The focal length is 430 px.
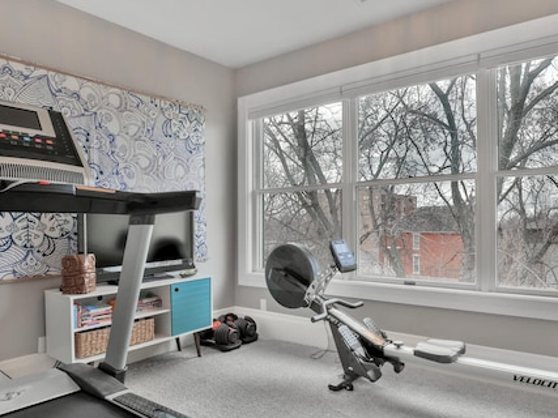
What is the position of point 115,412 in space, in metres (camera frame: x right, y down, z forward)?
(-0.67, 0.85, 1.79)

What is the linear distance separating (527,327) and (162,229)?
2.95m

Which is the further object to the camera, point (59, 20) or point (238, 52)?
point (238, 52)

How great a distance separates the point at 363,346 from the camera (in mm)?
2877

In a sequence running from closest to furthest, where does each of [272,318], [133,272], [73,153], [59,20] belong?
1. [73,153]
2. [133,272]
3. [59,20]
4. [272,318]

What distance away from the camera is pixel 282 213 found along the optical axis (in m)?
4.39

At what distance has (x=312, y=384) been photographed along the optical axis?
294 centimetres

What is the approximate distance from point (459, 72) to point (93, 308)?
322 cm

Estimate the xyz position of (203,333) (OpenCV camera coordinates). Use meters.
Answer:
(-0.71, 1.20, 4.09)

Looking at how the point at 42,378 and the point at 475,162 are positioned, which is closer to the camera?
the point at 42,378

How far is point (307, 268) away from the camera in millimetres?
3079

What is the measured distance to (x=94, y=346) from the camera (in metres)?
3.05

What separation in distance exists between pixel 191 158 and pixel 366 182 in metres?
1.69

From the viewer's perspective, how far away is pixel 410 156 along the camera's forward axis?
11.5 feet

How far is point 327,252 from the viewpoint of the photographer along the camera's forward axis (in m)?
4.02

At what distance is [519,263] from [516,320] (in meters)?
0.41

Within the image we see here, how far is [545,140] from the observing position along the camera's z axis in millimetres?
2850

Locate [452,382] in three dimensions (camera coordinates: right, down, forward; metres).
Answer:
(1.25, 1.24, 2.90)

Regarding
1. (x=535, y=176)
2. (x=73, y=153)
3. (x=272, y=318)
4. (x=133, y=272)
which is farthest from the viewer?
(x=272, y=318)

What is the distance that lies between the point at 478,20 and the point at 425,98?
0.66 meters

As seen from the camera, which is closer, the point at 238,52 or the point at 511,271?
the point at 511,271

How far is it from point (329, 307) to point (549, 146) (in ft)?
6.23

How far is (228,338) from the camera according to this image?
3.87 m
